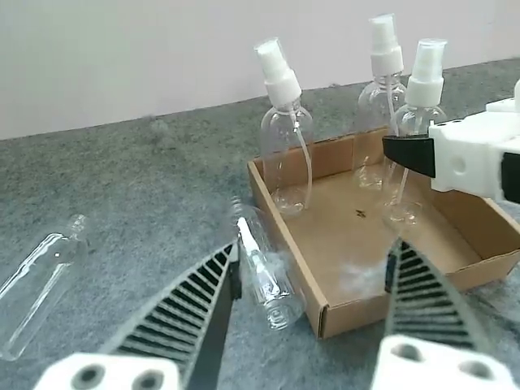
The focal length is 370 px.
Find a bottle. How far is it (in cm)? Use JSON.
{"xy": [286, 130], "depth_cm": 27.4}
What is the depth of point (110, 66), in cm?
41.3
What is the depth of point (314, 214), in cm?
32.2
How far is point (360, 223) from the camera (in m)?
0.311
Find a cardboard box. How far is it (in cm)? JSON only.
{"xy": [338, 241], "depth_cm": 29.9}
